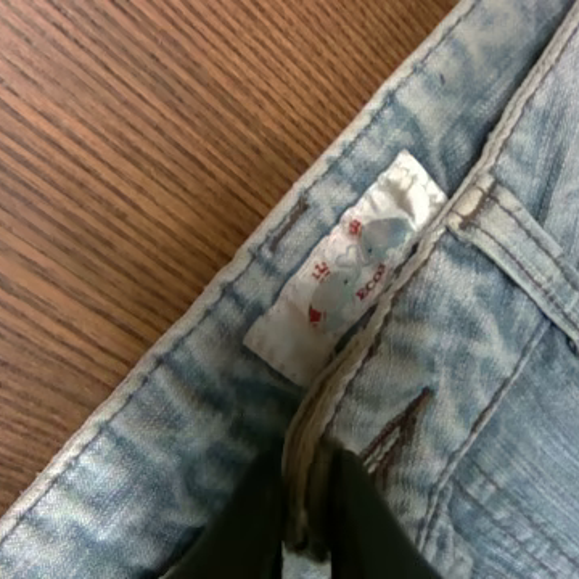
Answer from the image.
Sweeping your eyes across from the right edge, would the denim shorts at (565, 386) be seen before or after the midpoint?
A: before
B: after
A
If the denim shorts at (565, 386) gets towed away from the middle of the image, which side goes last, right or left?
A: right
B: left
B
